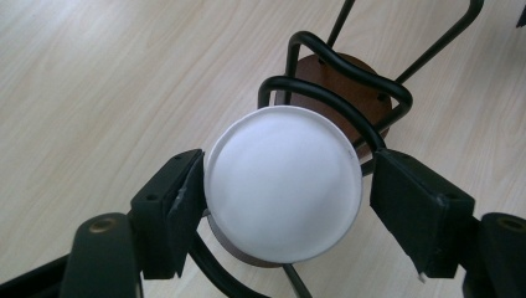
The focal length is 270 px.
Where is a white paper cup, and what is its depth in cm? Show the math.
Location: (283, 171)
Opposite edges: (242, 118), (324, 249)
Size in the image = √((324 − 242)² + (249 − 118)²) = 155 px
Actual size ≈ 4.8 cm
Distance = focal length × actual size / size in the image = 270 × 4.8 / 155 = 8.4 cm
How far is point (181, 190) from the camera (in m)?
0.076
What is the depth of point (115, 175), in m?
0.233
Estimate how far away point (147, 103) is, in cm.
24.9
